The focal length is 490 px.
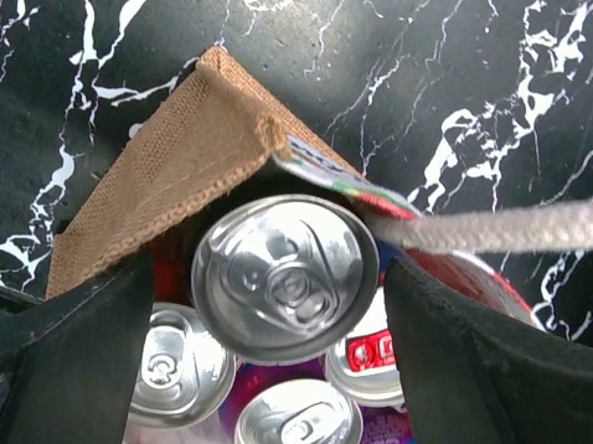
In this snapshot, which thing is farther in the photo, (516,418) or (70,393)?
(70,393)

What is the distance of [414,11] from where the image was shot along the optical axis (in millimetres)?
263

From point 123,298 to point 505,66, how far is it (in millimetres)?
260

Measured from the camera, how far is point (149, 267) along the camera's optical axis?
147mm

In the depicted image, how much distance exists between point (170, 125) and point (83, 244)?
0.073 metres

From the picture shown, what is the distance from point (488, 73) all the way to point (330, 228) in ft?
0.671

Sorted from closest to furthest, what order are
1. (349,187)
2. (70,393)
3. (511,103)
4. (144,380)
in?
(70,393) < (349,187) < (144,380) < (511,103)

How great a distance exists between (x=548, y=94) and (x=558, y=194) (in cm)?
7.0

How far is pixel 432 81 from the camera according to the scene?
280 millimetres

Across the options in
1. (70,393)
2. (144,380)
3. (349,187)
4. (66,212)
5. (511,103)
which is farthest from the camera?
(511,103)

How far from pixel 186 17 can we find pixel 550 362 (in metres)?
0.224

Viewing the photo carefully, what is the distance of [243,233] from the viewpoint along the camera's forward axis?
0.130m

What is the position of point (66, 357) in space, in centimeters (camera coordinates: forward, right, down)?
(8.9, -4.3, 2.5)

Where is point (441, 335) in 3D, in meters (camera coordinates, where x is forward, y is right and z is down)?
(0.100, 0.029, 0.023)

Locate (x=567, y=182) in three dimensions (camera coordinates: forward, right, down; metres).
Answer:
(0.331, 0.181, -0.026)

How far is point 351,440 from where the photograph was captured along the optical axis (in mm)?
207

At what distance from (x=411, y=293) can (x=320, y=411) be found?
0.099 meters

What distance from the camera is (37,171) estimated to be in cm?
24.8

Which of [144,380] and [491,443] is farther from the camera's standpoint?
[144,380]

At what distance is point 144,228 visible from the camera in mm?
126

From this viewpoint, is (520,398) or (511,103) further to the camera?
(511,103)

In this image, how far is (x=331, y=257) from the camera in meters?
0.137

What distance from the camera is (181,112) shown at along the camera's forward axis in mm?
233
